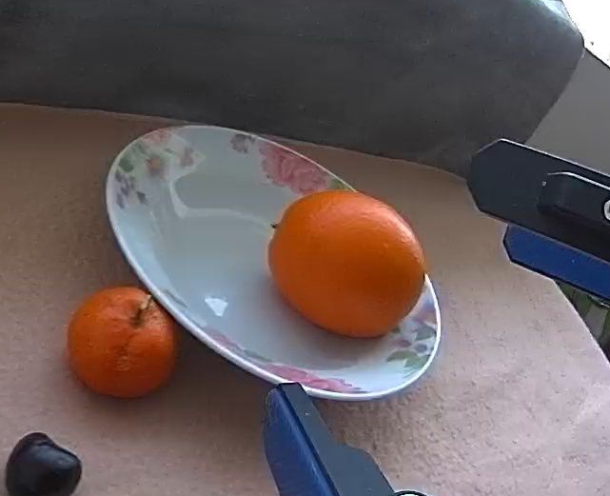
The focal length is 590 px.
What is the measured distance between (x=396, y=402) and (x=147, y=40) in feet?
0.74

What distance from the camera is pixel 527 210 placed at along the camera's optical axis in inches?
5.29

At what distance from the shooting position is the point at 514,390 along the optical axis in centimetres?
34.0

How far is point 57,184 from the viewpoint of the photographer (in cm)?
27.0

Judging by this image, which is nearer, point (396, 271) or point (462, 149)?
point (396, 271)

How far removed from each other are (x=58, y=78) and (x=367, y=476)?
263 mm

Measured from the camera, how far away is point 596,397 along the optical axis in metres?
0.39

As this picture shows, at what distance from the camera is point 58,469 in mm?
157

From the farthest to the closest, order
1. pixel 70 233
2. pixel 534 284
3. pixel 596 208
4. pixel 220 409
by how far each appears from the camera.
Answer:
pixel 534 284 → pixel 70 233 → pixel 220 409 → pixel 596 208

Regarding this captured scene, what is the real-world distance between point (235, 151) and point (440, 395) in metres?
0.18

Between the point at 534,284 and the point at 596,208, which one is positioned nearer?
the point at 596,208

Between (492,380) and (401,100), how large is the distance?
0.689 ft

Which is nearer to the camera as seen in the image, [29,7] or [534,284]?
[29,7]

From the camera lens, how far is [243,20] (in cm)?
31.2

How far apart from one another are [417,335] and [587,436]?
17.0cm

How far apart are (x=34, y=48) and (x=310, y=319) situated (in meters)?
0.19

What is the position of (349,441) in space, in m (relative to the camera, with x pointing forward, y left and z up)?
(0.248, -0.023, -0.083)

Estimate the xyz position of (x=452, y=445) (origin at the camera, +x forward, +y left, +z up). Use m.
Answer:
(0.280, -0.080, -0.096)

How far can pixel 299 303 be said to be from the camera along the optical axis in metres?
0.27

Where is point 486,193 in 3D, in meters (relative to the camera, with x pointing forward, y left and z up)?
(0.140, -0.046, 0.013)

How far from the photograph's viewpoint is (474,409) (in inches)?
12.11

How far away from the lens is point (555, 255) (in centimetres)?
19.5

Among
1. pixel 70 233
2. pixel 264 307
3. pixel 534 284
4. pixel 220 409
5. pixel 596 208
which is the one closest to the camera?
pixel 596 208
